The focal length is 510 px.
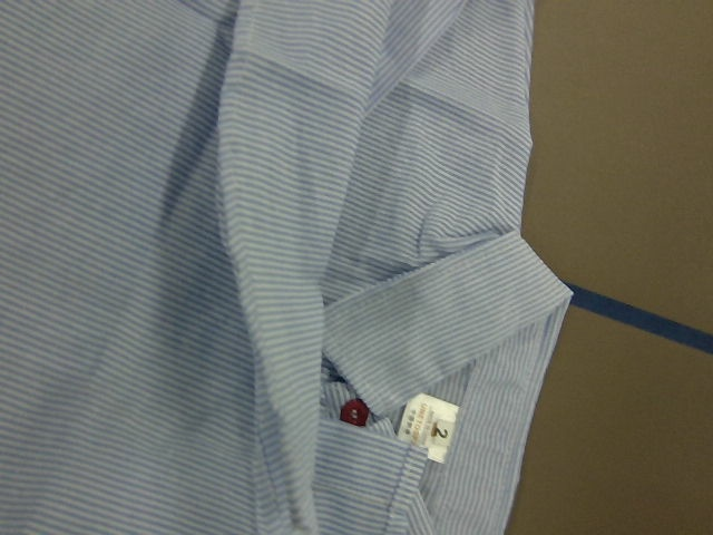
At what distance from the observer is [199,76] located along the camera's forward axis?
0.205m

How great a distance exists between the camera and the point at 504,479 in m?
0.231

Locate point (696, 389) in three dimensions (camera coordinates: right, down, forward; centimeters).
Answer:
(17.6, 6.4, 26.6)

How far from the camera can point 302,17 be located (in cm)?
20.9

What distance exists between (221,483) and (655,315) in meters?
0.222

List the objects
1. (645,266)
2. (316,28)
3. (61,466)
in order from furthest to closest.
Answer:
(645,266) > (316,28) > (61,466)

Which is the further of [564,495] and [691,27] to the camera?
[691,27]

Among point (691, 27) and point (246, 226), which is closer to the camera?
point (246, 226)

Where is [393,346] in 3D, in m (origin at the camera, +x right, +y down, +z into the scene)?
(0.015, 0.034, 0.221)

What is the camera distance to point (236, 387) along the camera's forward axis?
19.8cm

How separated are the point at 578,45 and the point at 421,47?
8.8 centimetres

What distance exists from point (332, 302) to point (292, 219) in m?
0.040

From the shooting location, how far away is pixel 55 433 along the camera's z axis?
18.0cm

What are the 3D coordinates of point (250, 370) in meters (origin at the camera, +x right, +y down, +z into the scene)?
(-0.042, 0.041, 0.201)

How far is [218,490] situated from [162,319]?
0.068 meters

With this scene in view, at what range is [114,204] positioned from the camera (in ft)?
0.624

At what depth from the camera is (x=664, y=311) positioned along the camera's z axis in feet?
0.865

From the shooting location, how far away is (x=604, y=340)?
25.4 centimetres

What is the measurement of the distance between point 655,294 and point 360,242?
0.158 metres

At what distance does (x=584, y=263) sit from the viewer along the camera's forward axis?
254mm

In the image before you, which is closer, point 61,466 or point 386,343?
point 61,466

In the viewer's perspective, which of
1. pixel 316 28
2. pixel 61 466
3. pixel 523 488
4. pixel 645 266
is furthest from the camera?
pixel 645 266

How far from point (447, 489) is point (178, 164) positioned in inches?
6.94
